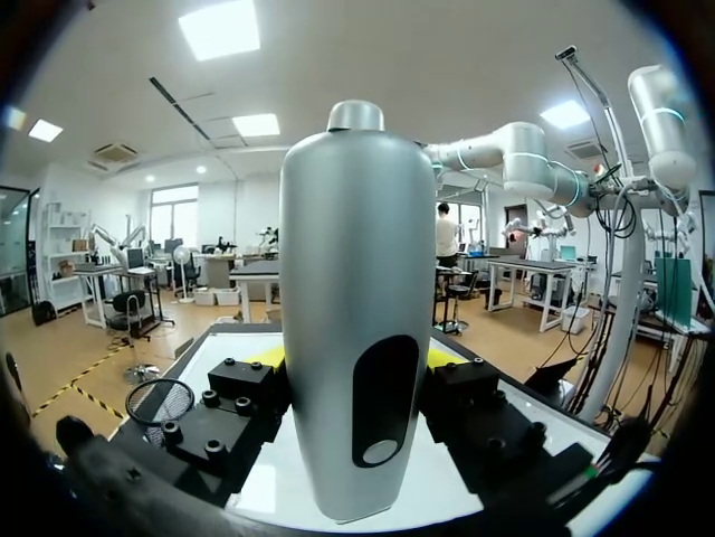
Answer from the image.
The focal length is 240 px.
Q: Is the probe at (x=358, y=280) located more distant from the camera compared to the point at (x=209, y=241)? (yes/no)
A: No.
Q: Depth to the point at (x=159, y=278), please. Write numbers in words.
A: Four hundred thirteen centimetres.
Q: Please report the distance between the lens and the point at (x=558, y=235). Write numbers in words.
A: Two hundred fifty-seven centimetres.
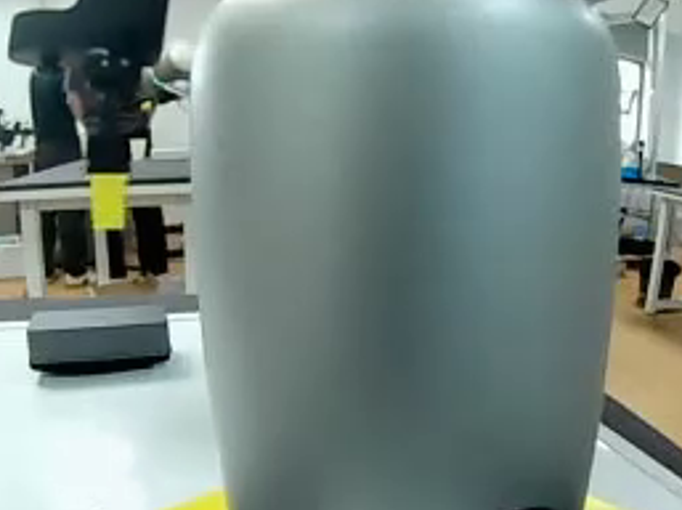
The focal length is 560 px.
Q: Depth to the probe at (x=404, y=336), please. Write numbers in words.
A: Six centimetres.
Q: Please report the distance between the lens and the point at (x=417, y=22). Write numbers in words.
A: Six centimetres.
